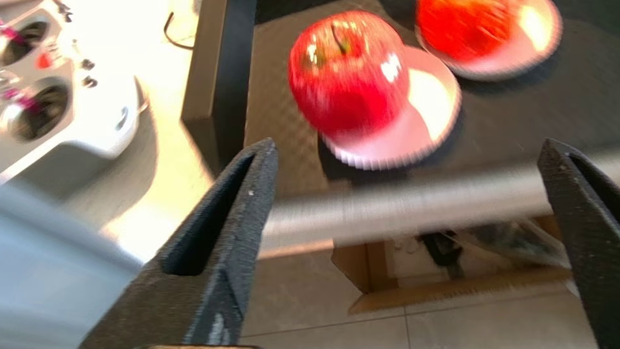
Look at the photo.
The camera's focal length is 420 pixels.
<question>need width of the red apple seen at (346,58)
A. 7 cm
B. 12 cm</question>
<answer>A.</answer>
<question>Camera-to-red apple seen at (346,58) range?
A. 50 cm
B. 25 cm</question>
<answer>B.</answer>
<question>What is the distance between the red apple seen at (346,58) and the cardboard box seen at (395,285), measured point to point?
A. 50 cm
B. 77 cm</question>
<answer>B.</answer>
